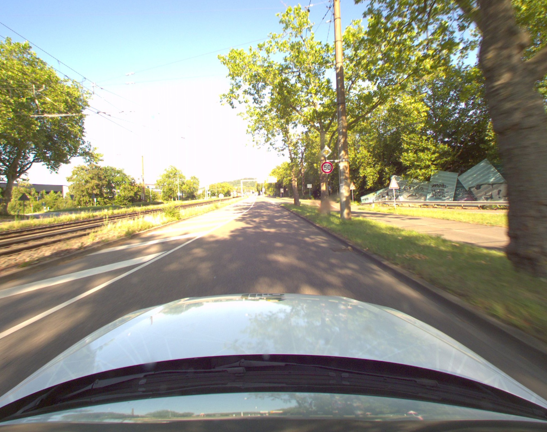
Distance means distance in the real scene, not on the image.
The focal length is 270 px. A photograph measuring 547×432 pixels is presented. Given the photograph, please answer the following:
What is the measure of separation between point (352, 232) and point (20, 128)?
2976cm

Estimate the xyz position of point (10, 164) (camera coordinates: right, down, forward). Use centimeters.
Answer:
(-2996, -574, 2839)

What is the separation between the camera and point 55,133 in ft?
93.7

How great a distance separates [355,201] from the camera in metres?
41.2

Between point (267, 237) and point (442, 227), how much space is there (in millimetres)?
7551

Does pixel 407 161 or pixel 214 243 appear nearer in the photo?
pixel 214 243

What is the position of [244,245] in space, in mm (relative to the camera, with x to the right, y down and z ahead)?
(-896, 861, 8163)

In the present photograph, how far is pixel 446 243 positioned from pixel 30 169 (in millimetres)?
43847

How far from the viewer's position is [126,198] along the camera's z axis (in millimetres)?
74006

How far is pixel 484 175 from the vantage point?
25.3 meters

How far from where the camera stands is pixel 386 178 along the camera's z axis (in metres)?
38.9

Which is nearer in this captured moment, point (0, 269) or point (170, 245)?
point (0, 269)

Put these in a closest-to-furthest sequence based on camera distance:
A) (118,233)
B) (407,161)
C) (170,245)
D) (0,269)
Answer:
(0,269) → (170,245) → (118,233) → (407,161)

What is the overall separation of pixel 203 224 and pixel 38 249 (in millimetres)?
7033

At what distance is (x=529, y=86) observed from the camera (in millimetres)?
3893

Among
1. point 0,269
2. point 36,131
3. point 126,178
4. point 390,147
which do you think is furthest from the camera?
point 126,178

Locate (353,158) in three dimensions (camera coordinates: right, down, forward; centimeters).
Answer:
(1150, -837, 3895)

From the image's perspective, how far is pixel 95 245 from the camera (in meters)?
7.56

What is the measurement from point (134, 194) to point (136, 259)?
78.8 m

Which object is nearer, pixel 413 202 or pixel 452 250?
pixel 452 250

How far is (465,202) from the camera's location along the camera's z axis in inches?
1008

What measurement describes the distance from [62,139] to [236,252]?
35519 millimetres

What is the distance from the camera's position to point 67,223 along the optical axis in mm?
16580
